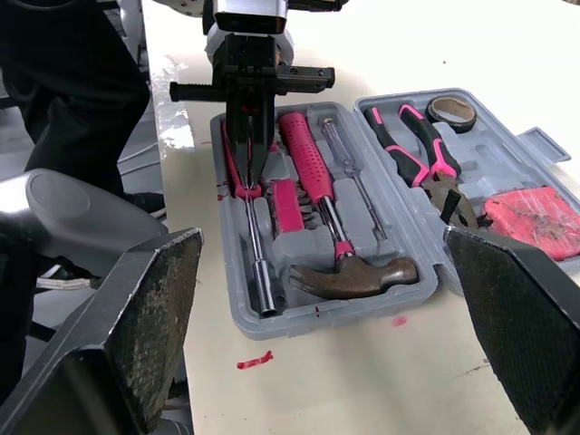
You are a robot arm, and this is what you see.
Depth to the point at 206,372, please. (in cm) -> Estimated at 19.2 cm.
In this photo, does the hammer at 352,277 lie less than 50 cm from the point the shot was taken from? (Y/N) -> Y.
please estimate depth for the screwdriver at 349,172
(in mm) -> 269 mm.
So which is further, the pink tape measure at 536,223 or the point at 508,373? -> The pink tape measure at 536,223 is the more distant one.
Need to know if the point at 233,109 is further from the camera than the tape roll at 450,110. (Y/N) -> N.
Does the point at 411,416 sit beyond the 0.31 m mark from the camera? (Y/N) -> N.
